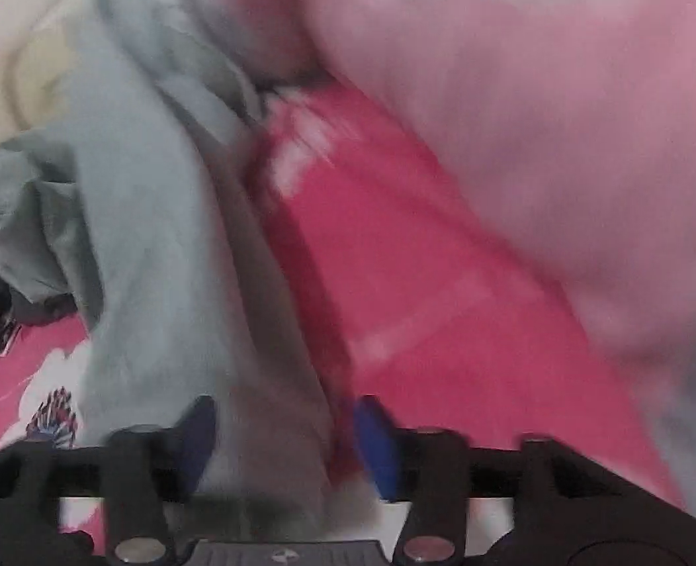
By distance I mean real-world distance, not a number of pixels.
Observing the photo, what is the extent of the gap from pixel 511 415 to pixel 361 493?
0.076 meters

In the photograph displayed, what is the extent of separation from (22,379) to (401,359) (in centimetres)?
44.0

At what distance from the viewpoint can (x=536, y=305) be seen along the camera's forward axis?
212 mm

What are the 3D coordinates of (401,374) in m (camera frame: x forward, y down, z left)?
(0.233, 0.044, -0.026)

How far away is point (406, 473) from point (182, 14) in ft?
1.228

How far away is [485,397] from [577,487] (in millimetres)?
132

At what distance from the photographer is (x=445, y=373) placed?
8.71 inches

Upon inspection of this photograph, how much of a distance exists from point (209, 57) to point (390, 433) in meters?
0.357

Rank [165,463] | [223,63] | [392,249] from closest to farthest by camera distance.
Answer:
[165,463]
[392,249]
[223,63]

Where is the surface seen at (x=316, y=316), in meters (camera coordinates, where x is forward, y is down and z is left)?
(0.280, 0.019, 0.018)

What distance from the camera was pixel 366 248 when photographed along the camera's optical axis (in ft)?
0.939

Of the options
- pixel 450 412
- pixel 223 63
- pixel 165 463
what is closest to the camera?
pixel 165 463

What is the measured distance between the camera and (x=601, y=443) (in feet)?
0.540

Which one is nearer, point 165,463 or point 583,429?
point 165,463

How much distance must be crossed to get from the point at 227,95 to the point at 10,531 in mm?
401

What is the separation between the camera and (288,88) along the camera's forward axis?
40.1cm

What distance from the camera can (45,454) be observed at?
73 millimetres

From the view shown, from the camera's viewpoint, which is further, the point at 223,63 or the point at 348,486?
the point at 223,63

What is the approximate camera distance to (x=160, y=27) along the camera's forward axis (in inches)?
13.35

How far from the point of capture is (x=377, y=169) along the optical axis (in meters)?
0.309

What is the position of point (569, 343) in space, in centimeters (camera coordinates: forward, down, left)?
(19.5, 2.5, -9.6)

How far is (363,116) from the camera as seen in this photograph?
0.339 meters

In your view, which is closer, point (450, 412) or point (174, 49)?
point (450, 412)
